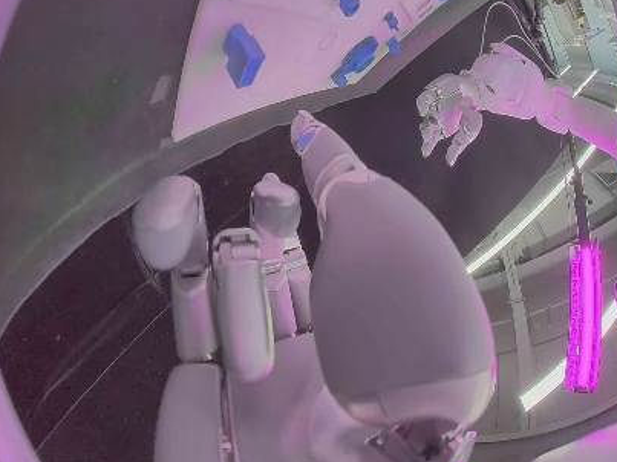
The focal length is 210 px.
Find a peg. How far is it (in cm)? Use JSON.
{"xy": [244, 54], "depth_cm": 9.6}
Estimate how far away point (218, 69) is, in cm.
11.7
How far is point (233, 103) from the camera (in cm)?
17.2
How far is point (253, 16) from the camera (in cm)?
9.7
